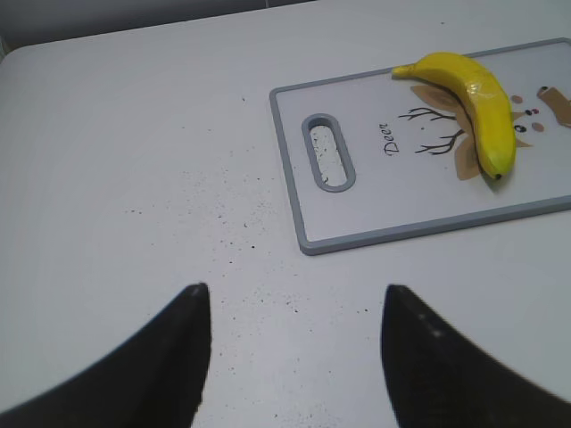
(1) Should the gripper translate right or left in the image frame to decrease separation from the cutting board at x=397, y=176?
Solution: Right.
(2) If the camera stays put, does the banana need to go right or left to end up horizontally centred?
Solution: Left.
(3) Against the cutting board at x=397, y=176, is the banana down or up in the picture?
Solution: Up.
